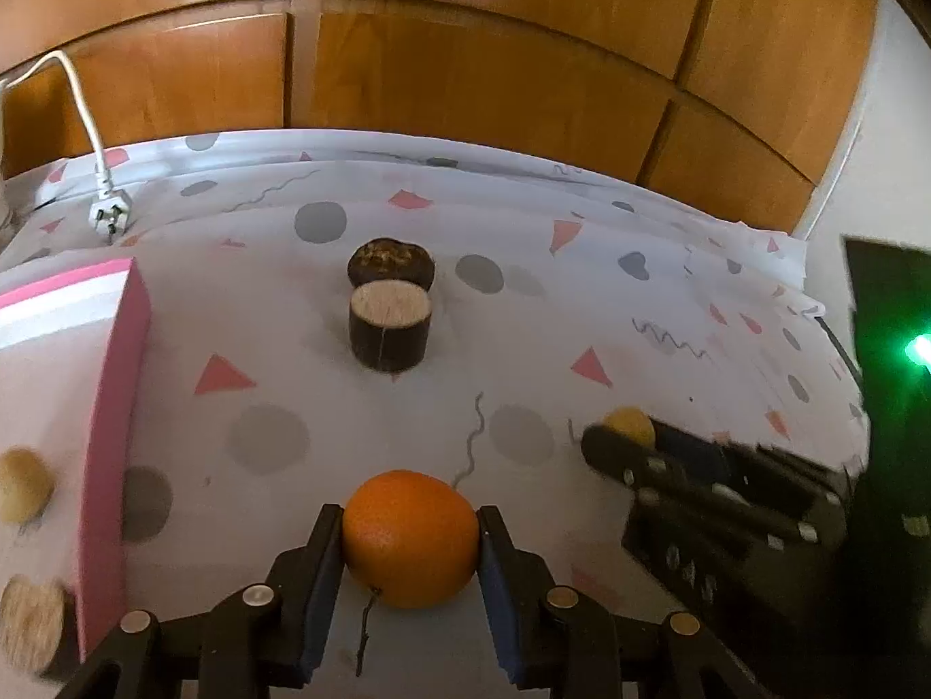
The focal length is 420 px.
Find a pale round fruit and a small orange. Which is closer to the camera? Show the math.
Pale round fruit: pixel (632, 424), depth ~ 16.4 cm
Small orange: pixel (409, 528), depth ~ 10.1 cm
Compare the depths: 10.1 < 16.4
Closer to the camera: small orange
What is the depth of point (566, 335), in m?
0.221
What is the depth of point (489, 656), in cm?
11.3
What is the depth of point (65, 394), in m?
0.139
